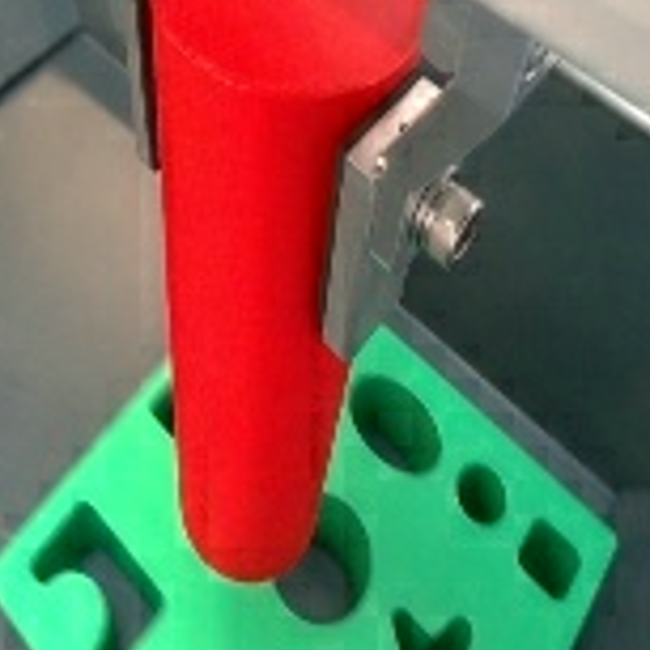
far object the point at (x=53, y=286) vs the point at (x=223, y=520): the point at (x=53, y=286)
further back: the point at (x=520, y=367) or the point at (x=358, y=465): the point at (x=520, y=367)
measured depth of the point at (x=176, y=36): 111 millimeters
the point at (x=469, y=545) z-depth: 348 millimeters
